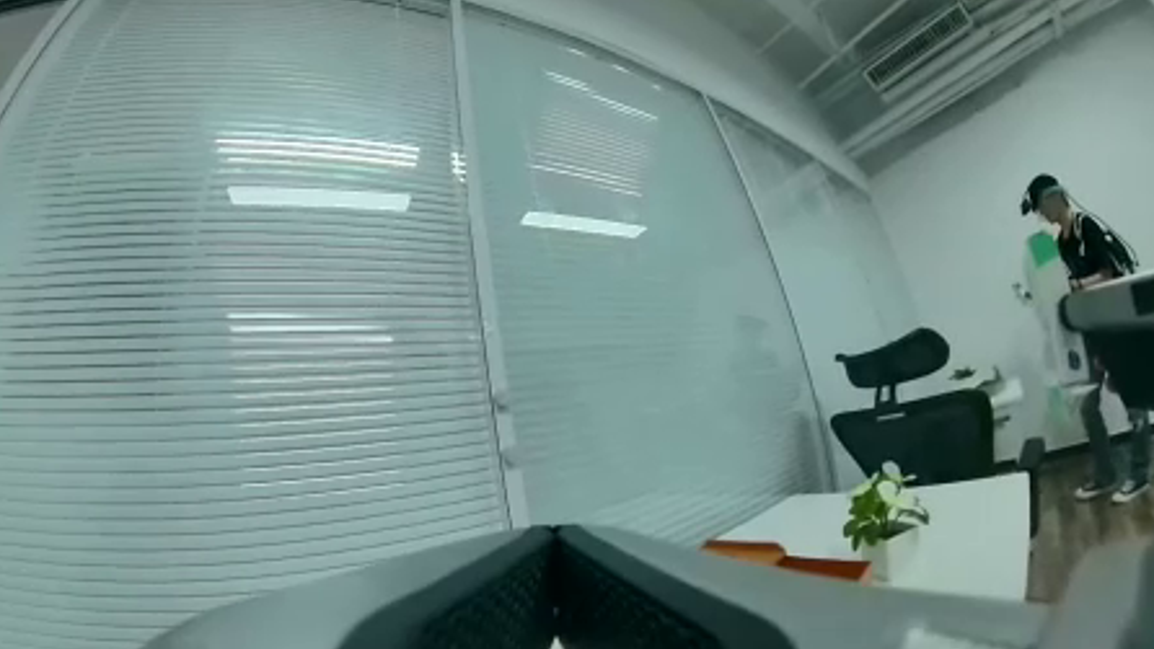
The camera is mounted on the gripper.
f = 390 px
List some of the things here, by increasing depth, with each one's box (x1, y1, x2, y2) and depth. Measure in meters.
orange flat object: [704, 540, 869, 582]; 0.353 m
white window blind: [466, 10, 820, 543]; 0.848 m
white window blind: [717, 106, 913, 486]; 1.519 m

